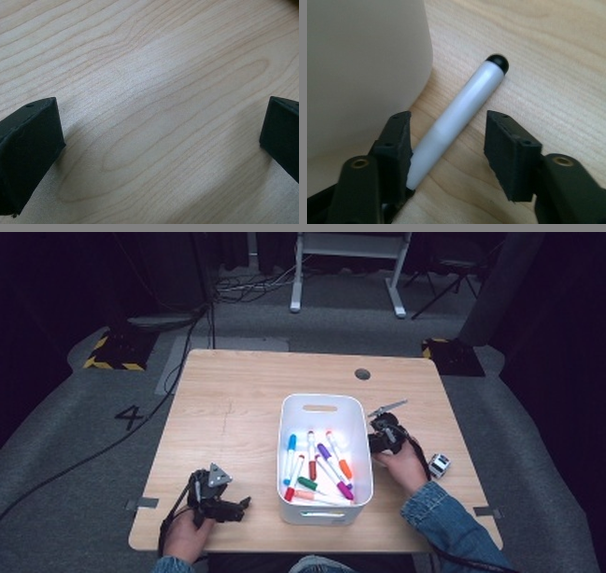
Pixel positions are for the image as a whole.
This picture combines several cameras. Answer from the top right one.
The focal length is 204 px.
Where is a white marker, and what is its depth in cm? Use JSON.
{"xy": [457, 116], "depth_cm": 11.1}
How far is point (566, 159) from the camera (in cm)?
6.5
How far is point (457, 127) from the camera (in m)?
0.111
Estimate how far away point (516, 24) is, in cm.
13.2
